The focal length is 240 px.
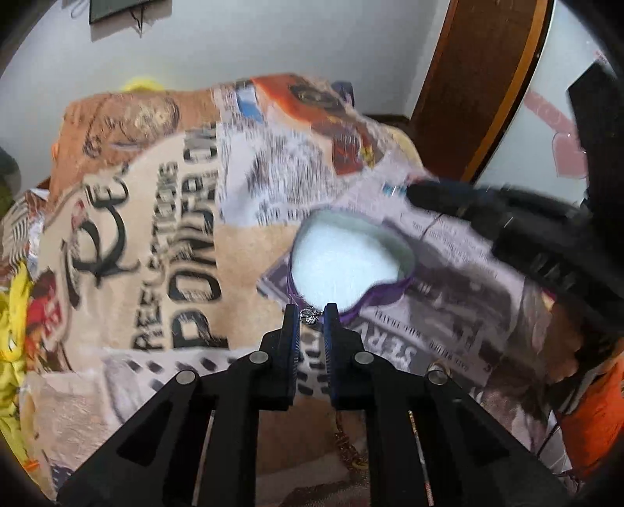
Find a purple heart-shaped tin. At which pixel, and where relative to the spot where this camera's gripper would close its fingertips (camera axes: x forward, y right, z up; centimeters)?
(386,291), offset (3.8, 5.4, 0.6)

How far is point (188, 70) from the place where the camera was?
0.829 m

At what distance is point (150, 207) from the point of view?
0.641 ft

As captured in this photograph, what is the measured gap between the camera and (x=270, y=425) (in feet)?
0.341

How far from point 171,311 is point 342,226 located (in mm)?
148

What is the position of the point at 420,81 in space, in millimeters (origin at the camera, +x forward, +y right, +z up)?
(1543, 937, 1476)

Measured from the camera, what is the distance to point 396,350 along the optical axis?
159 mm

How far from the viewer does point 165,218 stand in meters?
0.197

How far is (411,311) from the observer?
0.594ft

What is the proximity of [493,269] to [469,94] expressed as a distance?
5.995ft

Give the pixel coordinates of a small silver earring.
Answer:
(309, 315)

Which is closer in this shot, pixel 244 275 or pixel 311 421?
pixel 311 421

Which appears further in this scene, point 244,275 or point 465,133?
point 465,133

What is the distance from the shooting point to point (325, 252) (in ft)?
0.620

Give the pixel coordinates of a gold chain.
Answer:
(351, 452)

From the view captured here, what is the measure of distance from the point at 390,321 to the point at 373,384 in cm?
11.9

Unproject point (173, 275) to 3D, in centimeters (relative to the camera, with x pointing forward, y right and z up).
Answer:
(14.8, -9.8, -1.7)

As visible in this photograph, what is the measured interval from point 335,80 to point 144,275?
1.679 meters

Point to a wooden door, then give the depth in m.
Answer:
[476, 86], 1.128 m

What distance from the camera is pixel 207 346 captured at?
5.09 inches

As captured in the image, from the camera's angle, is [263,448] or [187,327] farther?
[187,327]
